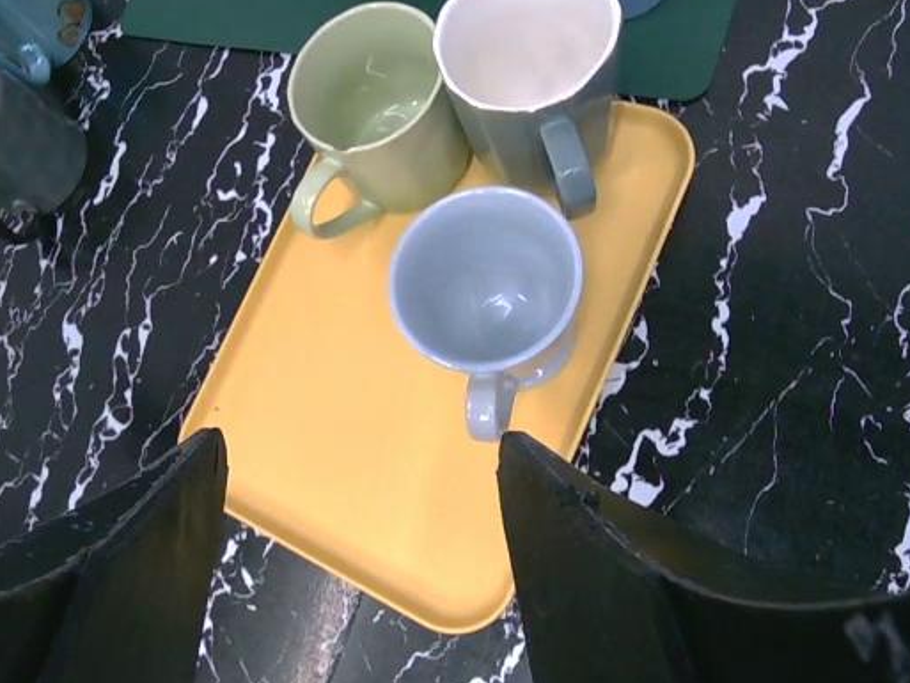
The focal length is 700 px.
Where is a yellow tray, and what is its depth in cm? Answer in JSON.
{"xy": [359, 469], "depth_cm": 39.8}
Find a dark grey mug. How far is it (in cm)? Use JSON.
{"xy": [13, 153], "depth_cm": 47.9}
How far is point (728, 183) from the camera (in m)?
0.372
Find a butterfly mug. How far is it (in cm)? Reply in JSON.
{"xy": [16, 11], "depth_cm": 51.7}
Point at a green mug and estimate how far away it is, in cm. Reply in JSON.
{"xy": [368, 100], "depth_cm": 41.8}
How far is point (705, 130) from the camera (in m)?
0.383
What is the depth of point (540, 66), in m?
0.303
